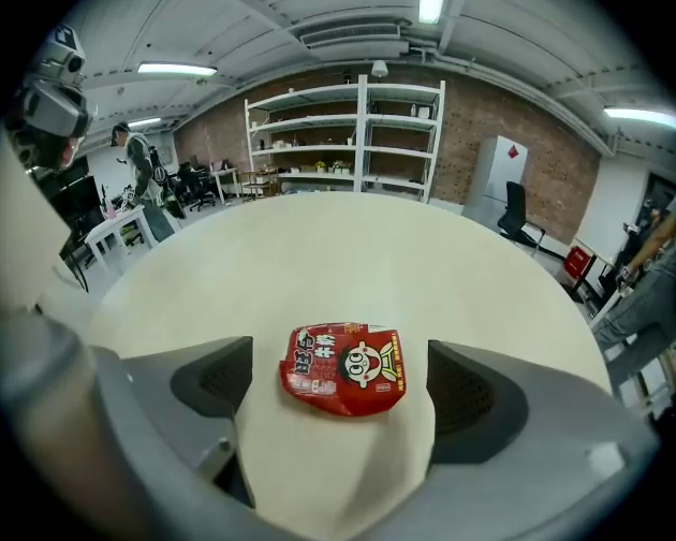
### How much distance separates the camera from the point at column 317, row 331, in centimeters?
roughly 14.9 cm

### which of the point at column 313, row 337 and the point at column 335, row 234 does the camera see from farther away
the point at column 335, row 234

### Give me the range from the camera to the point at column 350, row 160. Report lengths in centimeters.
roughly 249.8 cm

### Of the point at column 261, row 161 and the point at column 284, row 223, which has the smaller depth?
the point at column 284, row 223

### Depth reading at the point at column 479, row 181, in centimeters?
roughly 174.9 cm

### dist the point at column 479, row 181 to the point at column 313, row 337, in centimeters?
roughly 296.6 cm

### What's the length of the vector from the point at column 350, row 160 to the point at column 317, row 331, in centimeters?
roughly 307.8 cm

